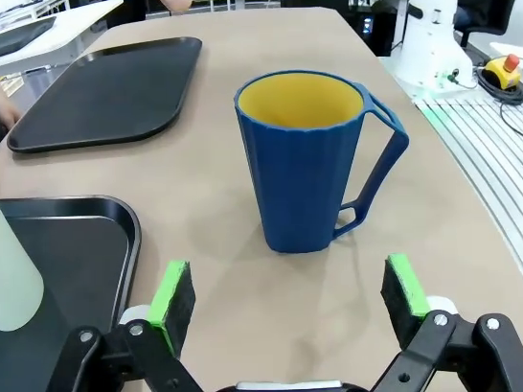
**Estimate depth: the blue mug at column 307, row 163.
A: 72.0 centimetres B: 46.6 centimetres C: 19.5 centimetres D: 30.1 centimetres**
C

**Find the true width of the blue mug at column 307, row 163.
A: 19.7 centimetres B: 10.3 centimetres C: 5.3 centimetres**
B

